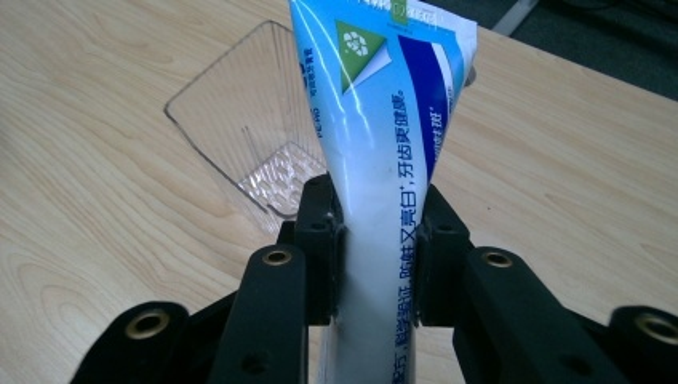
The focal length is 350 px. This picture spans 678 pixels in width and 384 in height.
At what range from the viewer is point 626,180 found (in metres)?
0.294

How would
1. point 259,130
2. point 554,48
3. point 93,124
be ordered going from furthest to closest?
point 554,48
point 93,124
point 259,130

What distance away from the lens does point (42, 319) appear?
24.5cm

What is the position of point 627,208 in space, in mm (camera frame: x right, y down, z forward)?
(235, 14, 281)

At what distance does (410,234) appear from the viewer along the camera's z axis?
8.3cm

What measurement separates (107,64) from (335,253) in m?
0.407

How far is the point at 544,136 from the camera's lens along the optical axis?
31.7cm

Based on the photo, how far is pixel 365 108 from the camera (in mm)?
82

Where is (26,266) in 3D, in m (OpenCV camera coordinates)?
(-0.239, 0.057, 0.264)

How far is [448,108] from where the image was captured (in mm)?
86

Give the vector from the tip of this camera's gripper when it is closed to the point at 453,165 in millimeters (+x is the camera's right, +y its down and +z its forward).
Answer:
(91, -29, 190)

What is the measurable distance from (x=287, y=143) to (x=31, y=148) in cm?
23.8

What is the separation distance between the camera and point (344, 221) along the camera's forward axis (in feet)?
0.277

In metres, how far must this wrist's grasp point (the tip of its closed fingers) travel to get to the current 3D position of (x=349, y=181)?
0.031

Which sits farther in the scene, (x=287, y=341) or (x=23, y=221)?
(x=23, y=221)

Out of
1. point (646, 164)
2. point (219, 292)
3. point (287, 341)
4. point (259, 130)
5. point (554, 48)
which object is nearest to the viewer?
point (287, 341)

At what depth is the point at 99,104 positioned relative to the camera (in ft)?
1.122

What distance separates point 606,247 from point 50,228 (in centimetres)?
44.0

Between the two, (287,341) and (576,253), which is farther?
(576,253)

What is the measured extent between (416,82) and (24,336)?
0.310 meters

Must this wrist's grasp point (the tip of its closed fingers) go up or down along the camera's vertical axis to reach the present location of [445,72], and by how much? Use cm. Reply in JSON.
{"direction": "up", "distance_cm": 3.6}

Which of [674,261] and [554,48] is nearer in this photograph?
[674,261]

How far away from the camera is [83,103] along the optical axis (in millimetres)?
343

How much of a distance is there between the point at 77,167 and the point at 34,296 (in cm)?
11.3

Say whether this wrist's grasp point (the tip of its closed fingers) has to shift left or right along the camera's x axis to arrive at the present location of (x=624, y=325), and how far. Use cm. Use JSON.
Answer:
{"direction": "right", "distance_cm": 4.0}

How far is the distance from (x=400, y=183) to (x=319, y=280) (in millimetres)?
30

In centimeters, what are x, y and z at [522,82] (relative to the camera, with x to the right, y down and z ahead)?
(18.6, -11.1, 35.0)
